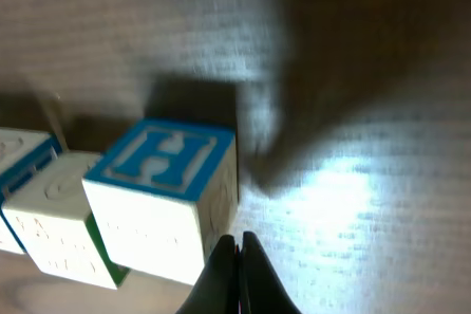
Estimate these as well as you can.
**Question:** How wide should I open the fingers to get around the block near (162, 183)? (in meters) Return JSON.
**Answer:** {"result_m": 0.042}

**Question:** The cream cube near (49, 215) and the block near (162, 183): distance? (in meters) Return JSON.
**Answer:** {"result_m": 0.037}

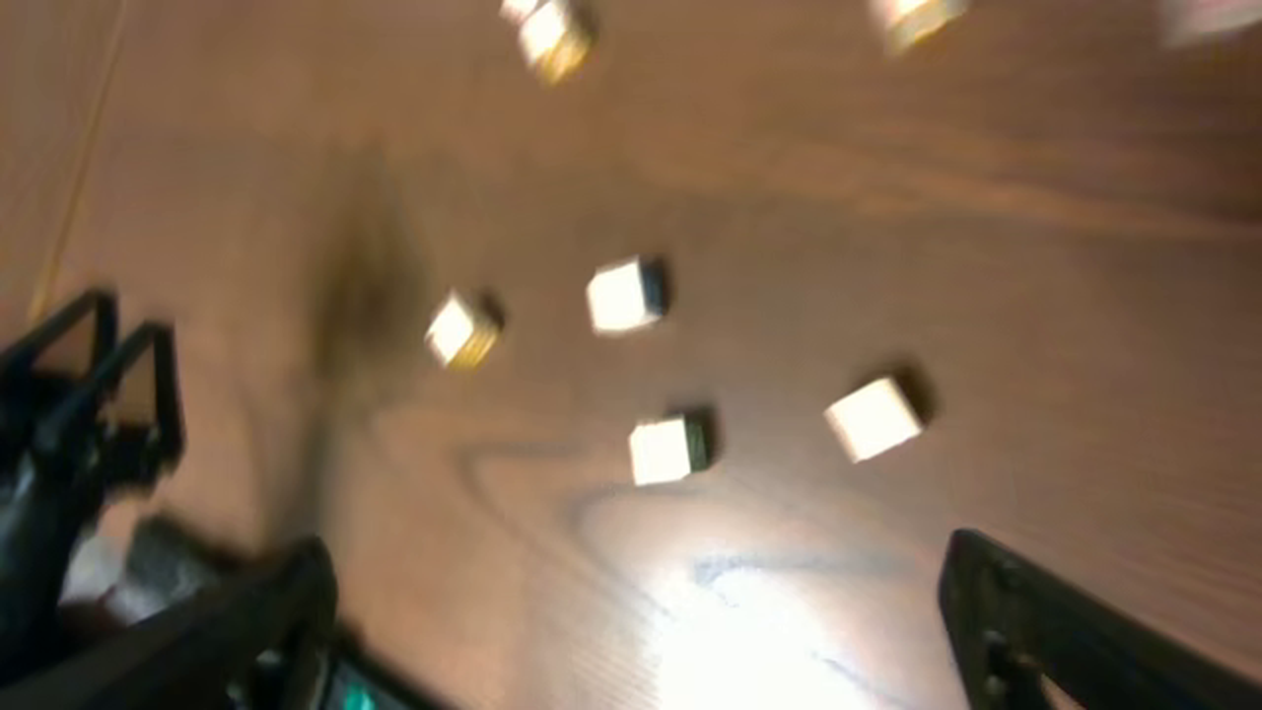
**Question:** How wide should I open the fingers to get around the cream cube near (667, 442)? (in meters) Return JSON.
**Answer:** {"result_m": 0.043}

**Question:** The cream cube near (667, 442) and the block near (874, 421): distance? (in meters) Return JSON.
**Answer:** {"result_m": 0.109}

